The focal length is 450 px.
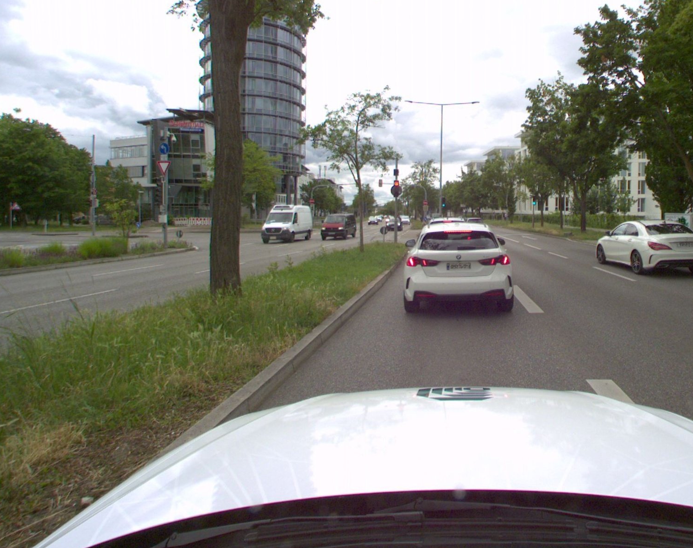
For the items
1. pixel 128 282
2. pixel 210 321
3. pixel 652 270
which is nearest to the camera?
pixel 210 321

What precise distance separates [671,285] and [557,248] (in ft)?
38.8

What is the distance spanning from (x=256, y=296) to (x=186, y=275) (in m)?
7.71

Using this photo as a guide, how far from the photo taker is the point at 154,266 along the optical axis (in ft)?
58.9

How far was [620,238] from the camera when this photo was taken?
11.5 m

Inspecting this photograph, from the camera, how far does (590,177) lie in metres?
28.5

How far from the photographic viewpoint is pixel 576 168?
92.6 ft

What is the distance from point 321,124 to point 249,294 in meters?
9.77

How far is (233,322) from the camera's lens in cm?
603

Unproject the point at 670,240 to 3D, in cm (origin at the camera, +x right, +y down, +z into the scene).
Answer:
(758, -69, 919)

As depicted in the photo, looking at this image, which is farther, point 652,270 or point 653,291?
point 652,270

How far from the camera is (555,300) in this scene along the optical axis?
7.74 m

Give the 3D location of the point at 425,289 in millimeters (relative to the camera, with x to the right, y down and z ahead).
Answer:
(1236, 231, 6858)

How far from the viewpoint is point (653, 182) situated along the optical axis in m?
28.0

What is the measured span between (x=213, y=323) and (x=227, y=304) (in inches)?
33.4

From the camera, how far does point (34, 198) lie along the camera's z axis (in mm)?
55610

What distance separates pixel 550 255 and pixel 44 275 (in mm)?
16786

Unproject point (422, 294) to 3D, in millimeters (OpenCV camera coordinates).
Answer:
(1195, 305, 6913)

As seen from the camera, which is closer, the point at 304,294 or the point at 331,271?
the point at 304,294

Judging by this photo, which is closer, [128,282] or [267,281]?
[267,281]

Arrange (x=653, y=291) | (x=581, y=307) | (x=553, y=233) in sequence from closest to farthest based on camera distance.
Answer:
(x=581, y=307) → (x=653, y=291) → (x=553, y=233)

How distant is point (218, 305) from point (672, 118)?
20496mm

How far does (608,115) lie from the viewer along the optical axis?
17289 millimetres
